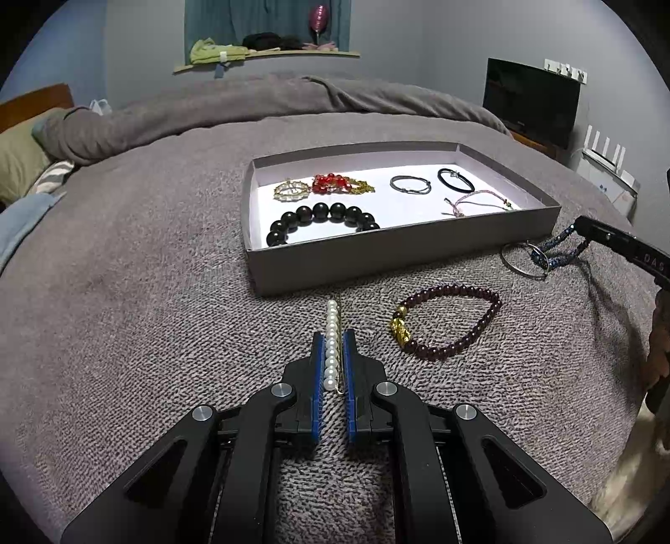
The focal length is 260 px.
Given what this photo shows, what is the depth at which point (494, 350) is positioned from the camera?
11.6 cm

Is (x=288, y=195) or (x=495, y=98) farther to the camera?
(x=495, y=98)

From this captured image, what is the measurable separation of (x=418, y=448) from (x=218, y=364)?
3.72 inches

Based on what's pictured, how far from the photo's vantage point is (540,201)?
20.9 centimetres

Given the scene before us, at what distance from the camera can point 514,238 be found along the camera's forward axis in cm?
18.3

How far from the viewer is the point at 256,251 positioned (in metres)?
0.129

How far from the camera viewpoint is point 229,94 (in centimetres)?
58.9

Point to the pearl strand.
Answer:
(332,335)

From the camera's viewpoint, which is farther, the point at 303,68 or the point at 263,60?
the point at 303,68

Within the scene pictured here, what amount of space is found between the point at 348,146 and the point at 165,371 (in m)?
0.292

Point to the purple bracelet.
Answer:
(448,320)

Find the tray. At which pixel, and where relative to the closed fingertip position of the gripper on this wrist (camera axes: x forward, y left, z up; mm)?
(402, 247), offset (21, -41, 52)

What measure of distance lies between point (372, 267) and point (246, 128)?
56.8 cm

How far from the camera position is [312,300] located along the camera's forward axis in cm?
14.6

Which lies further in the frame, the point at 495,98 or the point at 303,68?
the point at 303,68

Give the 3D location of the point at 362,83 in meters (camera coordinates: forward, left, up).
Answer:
(0.667, -0.090, 0.633)

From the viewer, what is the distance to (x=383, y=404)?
73mm

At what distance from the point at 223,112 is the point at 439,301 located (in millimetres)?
761

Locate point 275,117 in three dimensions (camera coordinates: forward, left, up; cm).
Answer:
(61.6, 16.9, 44.8)

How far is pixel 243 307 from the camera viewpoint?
0.141 m
